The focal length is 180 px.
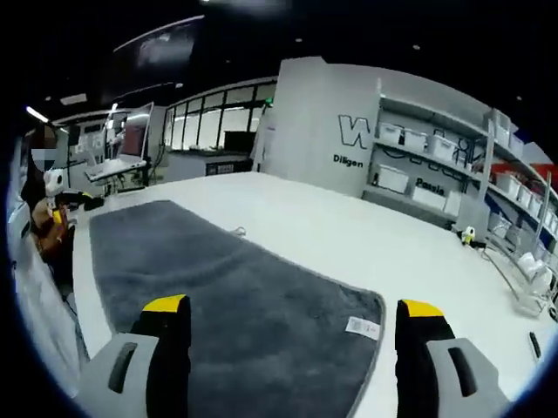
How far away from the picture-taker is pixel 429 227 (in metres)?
0.75

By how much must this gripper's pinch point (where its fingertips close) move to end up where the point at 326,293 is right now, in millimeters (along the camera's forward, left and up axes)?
(155, -50, -70)

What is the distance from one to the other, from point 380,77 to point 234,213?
2.96m

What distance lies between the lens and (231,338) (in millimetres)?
180

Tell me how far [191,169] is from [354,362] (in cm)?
273.0

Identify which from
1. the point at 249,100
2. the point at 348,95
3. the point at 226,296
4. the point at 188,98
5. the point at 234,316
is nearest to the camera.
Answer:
the point at 234,316

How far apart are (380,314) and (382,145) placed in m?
2.60

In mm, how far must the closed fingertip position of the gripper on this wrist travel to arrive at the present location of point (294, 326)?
124

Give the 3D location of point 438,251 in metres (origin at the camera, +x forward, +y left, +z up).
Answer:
(0.505, -0.548, -0.126)

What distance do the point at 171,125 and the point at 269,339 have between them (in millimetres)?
7435

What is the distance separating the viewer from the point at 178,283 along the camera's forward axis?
24.1cm

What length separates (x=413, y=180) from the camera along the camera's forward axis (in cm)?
215.3

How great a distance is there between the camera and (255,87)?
3.49 metres

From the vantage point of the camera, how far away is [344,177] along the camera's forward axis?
2664mm

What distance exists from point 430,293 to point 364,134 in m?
2.58

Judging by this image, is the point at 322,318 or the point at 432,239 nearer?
the point at 322,318

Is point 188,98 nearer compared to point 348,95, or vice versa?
point 348,95

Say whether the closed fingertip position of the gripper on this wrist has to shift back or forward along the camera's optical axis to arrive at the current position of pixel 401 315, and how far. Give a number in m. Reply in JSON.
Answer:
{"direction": "back", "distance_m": 0.047}

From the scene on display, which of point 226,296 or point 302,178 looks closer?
point 226,296

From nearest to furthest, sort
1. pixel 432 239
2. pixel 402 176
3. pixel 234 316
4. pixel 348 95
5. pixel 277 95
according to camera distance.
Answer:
1. pixel 234 316
2. pixel 432 239
3. pixel 402 176
4. pixel 348 95
5. pixel 277 95

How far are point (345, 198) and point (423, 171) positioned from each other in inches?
77.42

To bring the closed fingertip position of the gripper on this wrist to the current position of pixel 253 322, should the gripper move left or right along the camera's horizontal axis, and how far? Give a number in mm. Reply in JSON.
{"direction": "left", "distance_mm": 58}

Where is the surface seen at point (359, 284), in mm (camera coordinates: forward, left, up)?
(323, -136, -131)

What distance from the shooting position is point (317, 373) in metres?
0.15

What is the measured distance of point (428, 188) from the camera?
80.82 inches

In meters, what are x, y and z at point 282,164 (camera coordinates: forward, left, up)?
(2.936, 0.119, 0.862)

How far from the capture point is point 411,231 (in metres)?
0.66
